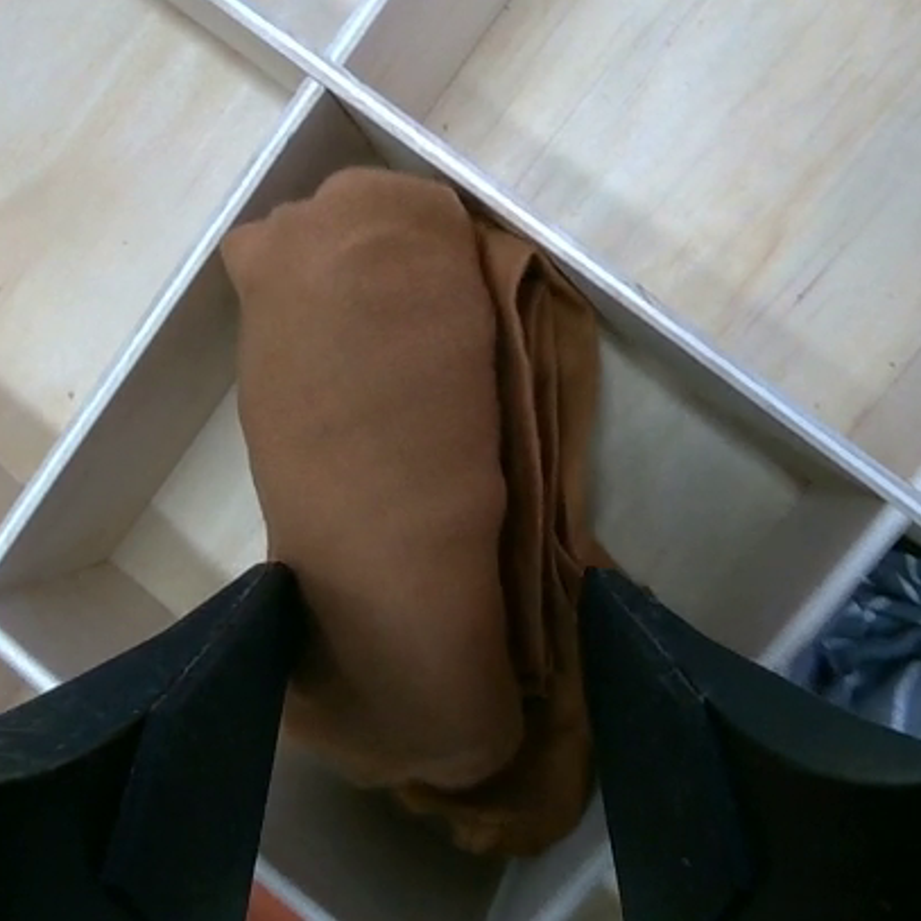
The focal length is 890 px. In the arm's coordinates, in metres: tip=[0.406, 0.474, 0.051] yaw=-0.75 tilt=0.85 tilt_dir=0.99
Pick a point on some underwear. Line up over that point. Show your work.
Underwear: at (385, 437)
Spot straight below the gripper: (419, 568)
Offset right in the picture ≈ -0.001 m
Offset up in the picture ≈ 0.022 m
Picture right, in the arm's axes = (cos(yaw), sin(yaw)) = (cos(-0.75), sin(-0.75)) = (0.732, -0.682)
Picture up, in the arm's axes = (-sin(yaw), cos(yaw)) = (0.682, 0.732)
Move = offset right × picture right + offset up × picture up = -0.001 × (0.732, -0.682) + 0.022 × (0.682, 0.732) = (0.014, 0.017) m
Target = tip + move = (0.406, 0.474) + (0.014, 0.017) = (0.420, 0.491) m
Length of the move = √(0.014² + 0.017²) = 0.022 m
Lined up already (within 0.02 m)? 0.022 ≥ 0.02, so no
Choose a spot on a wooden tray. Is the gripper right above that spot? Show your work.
Wooden tray: at (57, 166)
Spot straight below the gripper: (419, 568)
Offset right in the picture ≈ -0.088 m
Offset up in the picture ≈ 0.080 m
Picture right, in the arm's axes = (cos(yaw), sin(yaw)) = (cos(-0.75), sin(-0.75)) = (0.732, -0.682)
Picture up, in the arm's axes = (-sin(yaw), cos(yaw)) = (0.682, 0.732)
Move = offset right × picture right + offset up × picture up = -0.088 × (0.732, -0.682) + 0.080 × (0.682, 0.732) = (-0.010, 0.119) m
Target = tip + move = (0.406, 0.474) + (-0.010, 0.119) = (0.396, 0.593) m
Length of the move = √((-0.010)² + 0.119²) = 0.119 m
Lined up (within 0.02 m)? 0.119 ≥ 0.02, so no
